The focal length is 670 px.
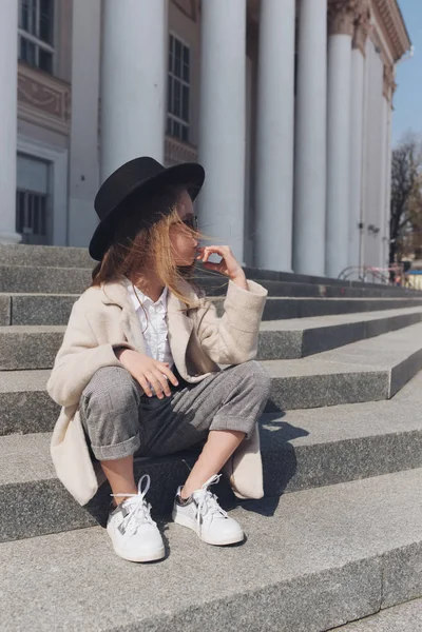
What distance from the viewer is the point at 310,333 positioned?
457 cm

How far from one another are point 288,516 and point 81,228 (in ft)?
32.7

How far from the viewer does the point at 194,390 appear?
7.80 feet

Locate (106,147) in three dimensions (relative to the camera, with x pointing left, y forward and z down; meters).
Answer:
(1.20, 7.64, -1.93)

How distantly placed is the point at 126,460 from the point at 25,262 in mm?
3339

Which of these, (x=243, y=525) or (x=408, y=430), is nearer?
(x=243, y=525)

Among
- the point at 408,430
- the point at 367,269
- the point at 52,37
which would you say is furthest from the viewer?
the point at 367,269

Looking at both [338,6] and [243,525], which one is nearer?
[243,525]

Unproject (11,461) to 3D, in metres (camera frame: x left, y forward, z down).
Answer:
(0.70, 2.34, 0.51)

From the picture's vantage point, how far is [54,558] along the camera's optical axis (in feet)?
6.57

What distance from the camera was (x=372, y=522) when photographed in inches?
95.4

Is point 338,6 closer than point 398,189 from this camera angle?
Yes

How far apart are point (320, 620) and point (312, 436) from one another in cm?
101

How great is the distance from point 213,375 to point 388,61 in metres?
26.4

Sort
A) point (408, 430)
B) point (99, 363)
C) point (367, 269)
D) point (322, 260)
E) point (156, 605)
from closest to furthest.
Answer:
point (156, 605) < point (99, 363) < point (408, 430) < point (322, 260) < point (367, 269)

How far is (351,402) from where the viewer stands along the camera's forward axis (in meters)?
3.80

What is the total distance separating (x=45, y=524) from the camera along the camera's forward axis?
86.9 inches

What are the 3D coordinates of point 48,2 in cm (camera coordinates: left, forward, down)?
(275, 1127, -530)

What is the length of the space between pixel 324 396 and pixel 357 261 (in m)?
16.4

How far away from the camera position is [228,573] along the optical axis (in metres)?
1.94

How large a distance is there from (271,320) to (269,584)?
12.9ft

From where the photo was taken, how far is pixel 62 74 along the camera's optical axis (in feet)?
37.7

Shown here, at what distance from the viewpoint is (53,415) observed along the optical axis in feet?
9.13
